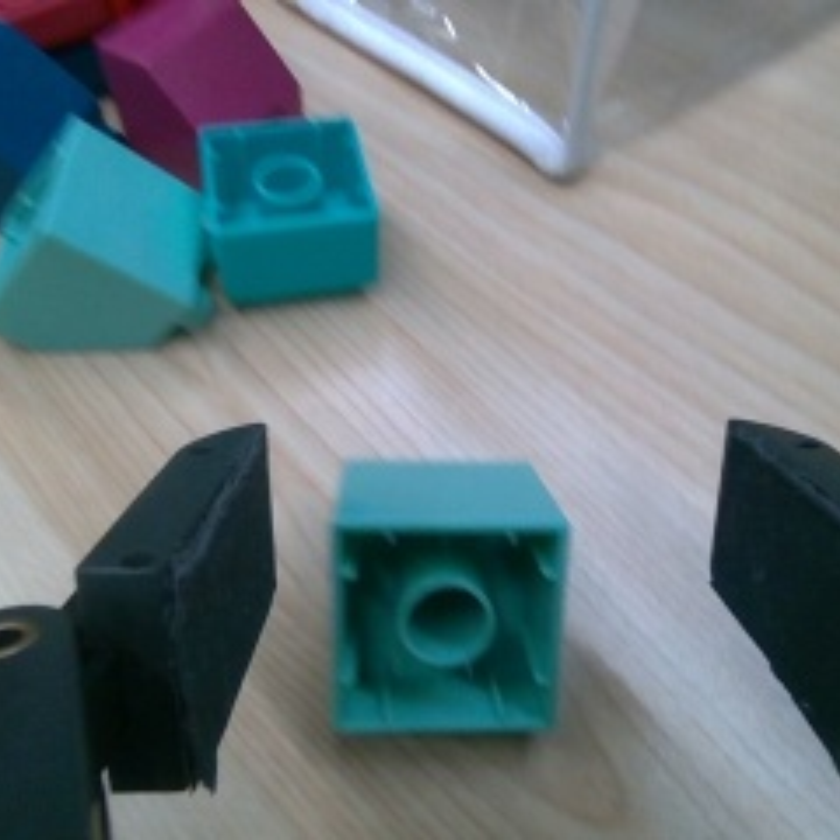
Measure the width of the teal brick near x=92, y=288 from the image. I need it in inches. 1.8
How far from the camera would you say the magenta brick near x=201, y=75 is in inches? 6.3
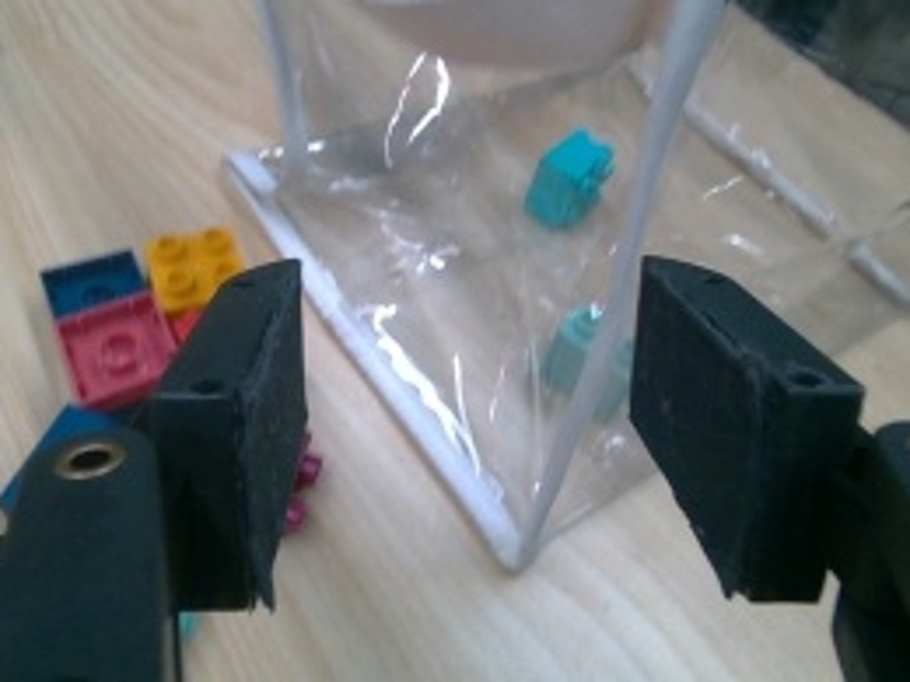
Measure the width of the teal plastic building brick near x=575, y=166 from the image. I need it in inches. 1.2
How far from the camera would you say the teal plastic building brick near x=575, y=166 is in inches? 12.6
